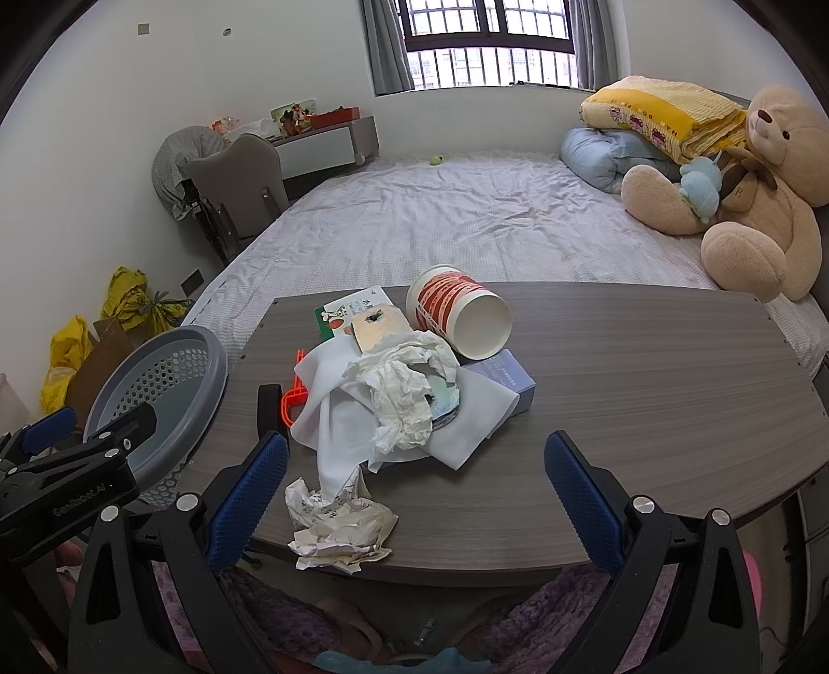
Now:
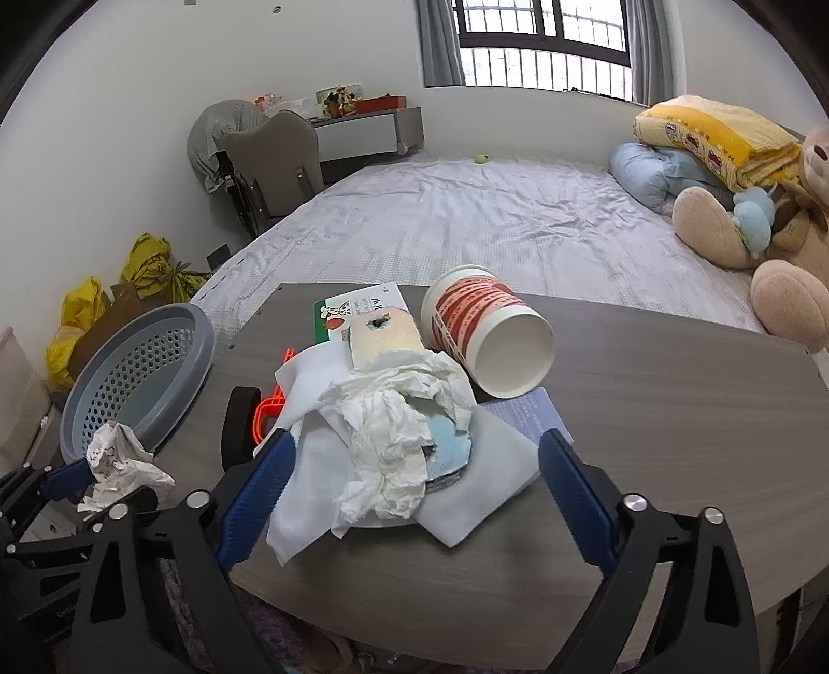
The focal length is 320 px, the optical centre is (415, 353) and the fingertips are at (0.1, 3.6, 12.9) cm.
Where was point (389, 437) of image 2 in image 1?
[402, 389]
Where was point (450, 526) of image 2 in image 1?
[454, 452]
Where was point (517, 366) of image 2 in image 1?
[485, 335]
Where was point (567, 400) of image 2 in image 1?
[532, 359]
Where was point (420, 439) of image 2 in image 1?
[424, 389]
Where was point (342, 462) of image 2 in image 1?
[366, 421]
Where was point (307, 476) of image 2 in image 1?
[340, 436]
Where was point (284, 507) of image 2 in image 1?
[325, 460]
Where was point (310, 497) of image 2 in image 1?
[345, 450]
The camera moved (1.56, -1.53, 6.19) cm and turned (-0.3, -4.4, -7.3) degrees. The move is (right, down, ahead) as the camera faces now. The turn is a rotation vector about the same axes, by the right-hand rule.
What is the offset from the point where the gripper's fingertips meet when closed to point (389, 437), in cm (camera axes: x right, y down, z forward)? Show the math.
Same point in image 1: (402, 389)
Lens distortion: small
With the camera's turn undone = (402, 389) rotated by (0.3, 4.4, 7.3) degrees = (422, 387)
Disparity in y = 387 - 437 = -50 px
Pixels from centre = 387 - 353 = 34 px
Depth = (focal length * move down - pixels from centre * move ahead) / disparity = (320 * (-1.53) - 34 * 6.19) / (-50) = (-489.6 - 210.46) / (-50) = -700.06 / (-50) = 14.0 cm
Right of the camera = (x - centre x) * depth / focal length = (389 - 415) * 14.0 / 320 = -1.1 cm
Down from the camera = (y - centre y) * depth / focal length = (437 - 353) * 14.0 / 320 = 3.7 cm
Offset = (right, down, depth) - fingertips = (-1.1, 3.7, 14.0) - (0.1, 3.6, 12.9) = (-1.2, 0.1, 1.1) cm
Between the fingers? maybe
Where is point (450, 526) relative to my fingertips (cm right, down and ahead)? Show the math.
Same point in image 1: (454, 452)
Lens distortion: too large to triangulate
Depth by eye: about 13.6 cm
Right of the camera: about 1.7 cm
Down from the camera: about 8.3 cm
Offset = (right, down, depth) - fingertips = (1.7, 8.3, 13.6) - (0.1, 3.6, 12.9) = (1.6, 4.7, 0.7) cm
Between the fingers? no
